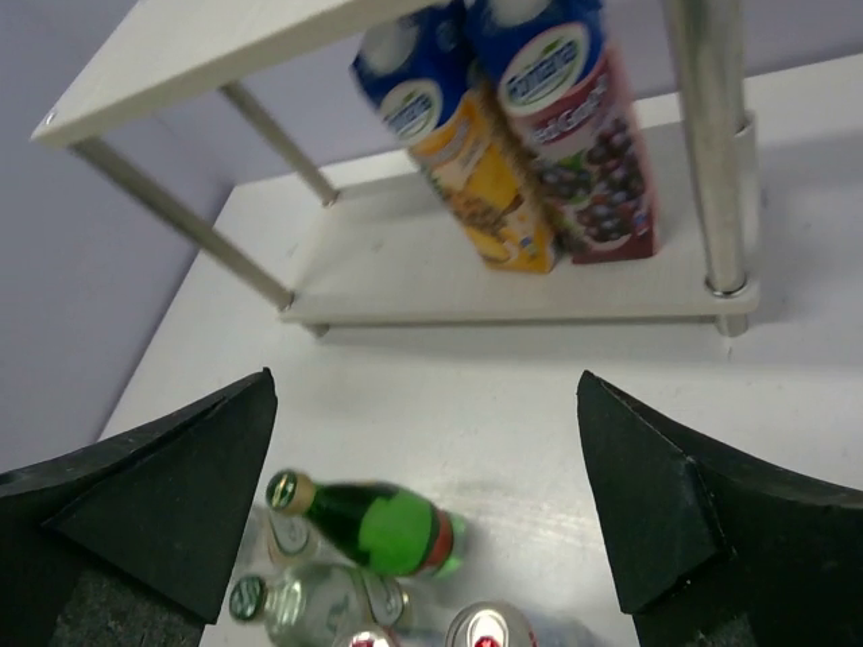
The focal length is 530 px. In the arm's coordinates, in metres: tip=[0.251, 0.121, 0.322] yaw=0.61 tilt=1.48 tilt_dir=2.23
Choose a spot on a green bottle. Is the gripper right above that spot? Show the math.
Green bottle: at (384, 527)
Going straight down, the gripper lands at: (648, 566)
Offset right in the picture ≈ -0.158 m
Offset up in the picture ≈ 0.022 m
Picture right, in the arm's axes = (cos(yaw), sin(yaw)) = (cos(0.61), sin(0.61)) = (0.820, 0.573)
Picture up, in the arm's axes = (-sin(yaw), cos(yaw)) = (-0.573, 0.820)
Move = offset right × picture right + offset up × picture up = -0.158 × (0.820, 0.573) + 0.022 × (-0.573, 0.820) = (-0.142, -0.072) m
Goal = tip + move = (0.251, 0.121) + (-0.142, -0.072) = (0.109, 0.049) m
Distance to move = √((-0.142)² + (-0.072)²) = 0.159 m
Lined up (within 0.02 m)? 0.159 ≥ 0.02, so no
